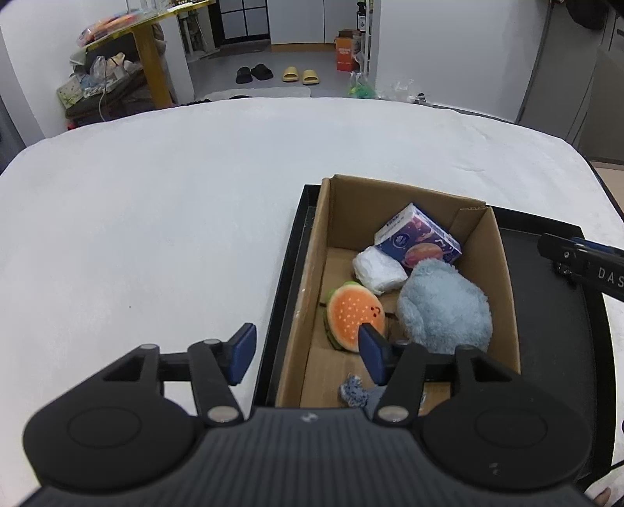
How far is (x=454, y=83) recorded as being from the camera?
122.7cm

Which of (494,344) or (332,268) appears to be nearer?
(494,344)

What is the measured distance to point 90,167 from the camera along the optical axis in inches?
19.25

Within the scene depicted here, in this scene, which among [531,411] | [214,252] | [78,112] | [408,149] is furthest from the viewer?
[78,112]

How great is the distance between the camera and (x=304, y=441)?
5.1 centimetres

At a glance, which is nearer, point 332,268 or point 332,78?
point 332,268

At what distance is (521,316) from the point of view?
0.851ft

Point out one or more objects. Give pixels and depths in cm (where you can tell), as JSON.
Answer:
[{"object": "white cloth", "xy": [156, 218], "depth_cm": 37.5}, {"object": "blue tissue pack", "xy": [419, 240], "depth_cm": 24.5}, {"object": "black tray", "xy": [553, 312], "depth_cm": 25.5}, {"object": "orange burger toy", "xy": [354, 317]}, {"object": "fluffy pale-blue plush", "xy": [444, 306], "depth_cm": 19.0}]

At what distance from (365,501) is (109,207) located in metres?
0.518

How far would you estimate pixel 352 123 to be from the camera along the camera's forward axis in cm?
49.5

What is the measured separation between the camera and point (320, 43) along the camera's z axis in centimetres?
207.9

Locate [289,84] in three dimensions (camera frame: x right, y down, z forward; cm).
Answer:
(-11.3, -114.0, 165.5)

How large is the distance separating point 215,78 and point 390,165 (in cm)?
210.4

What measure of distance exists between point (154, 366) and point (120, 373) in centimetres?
1.3

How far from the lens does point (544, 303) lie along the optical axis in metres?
0.263

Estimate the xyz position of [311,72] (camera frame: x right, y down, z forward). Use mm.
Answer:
(25, -1236, 1636)

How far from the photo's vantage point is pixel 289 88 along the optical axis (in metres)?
1.576

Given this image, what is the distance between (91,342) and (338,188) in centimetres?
33.3
